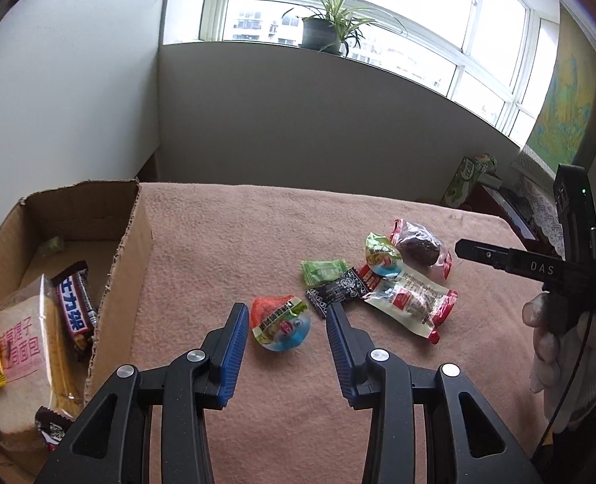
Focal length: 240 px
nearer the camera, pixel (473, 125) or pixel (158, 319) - pixel (158, 319)
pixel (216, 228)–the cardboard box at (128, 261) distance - 110 mm
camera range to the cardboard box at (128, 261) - 130 mm
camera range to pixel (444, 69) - 1151 mm
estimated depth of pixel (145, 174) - 650 mm
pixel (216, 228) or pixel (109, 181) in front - pixel (109, 181)
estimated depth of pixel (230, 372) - 76 mm
